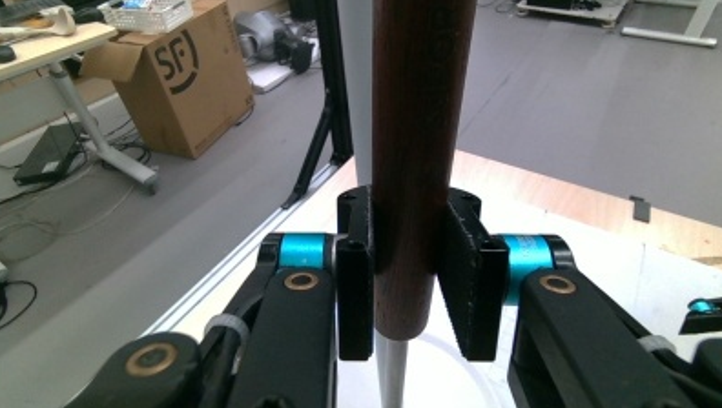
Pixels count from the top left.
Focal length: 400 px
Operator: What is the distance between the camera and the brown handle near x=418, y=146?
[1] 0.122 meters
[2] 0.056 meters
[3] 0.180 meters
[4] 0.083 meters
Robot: [4] 0.083 meters
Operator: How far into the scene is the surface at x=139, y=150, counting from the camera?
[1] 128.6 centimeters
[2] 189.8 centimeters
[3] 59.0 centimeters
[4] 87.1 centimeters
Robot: [2] 189.8 centimeters
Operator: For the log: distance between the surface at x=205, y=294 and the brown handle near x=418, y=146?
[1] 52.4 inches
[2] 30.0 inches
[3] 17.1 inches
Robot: [1] 52.4 inches
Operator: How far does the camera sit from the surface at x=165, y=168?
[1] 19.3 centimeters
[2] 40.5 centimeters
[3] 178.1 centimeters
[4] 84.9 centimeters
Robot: [3] 178.1 centimeters
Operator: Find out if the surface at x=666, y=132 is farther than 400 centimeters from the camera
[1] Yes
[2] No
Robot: [2] No
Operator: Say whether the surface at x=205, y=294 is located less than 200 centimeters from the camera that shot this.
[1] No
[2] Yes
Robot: [2] Yes
